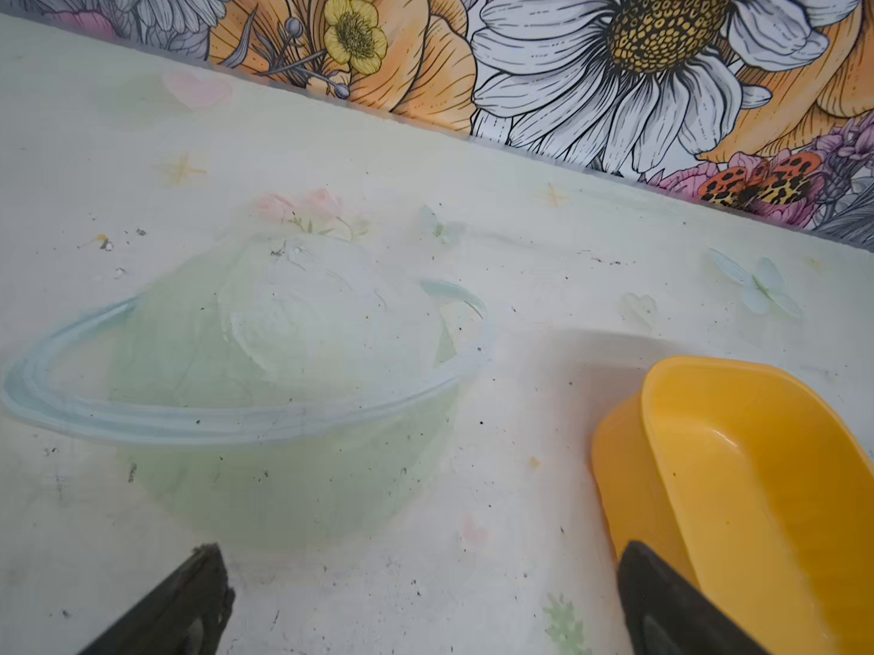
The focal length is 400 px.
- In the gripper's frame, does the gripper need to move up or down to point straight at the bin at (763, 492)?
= down
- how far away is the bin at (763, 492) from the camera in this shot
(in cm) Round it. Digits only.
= 29
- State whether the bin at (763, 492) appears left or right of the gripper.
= right
